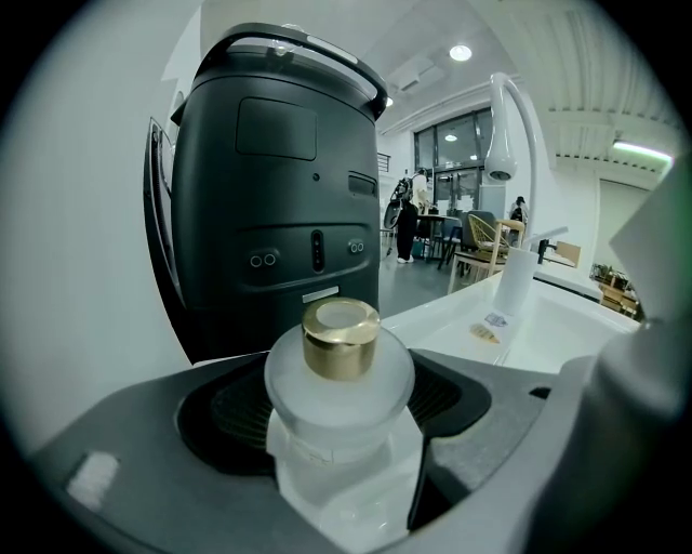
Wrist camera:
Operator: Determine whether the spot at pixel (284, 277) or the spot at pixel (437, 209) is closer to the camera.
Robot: spot at pixel (284, 277)
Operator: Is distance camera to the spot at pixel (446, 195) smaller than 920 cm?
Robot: Yes
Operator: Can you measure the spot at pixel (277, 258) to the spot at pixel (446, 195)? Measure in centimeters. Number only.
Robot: 609.6
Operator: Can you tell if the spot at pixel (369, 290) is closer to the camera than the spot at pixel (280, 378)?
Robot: No
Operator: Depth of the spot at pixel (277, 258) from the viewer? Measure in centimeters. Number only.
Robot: 30.4
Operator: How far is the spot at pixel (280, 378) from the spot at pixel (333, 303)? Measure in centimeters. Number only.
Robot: 5.0
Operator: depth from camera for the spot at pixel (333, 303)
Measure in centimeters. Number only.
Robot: 8.4
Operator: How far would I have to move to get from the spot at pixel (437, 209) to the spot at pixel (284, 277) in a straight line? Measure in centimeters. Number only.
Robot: 592.6
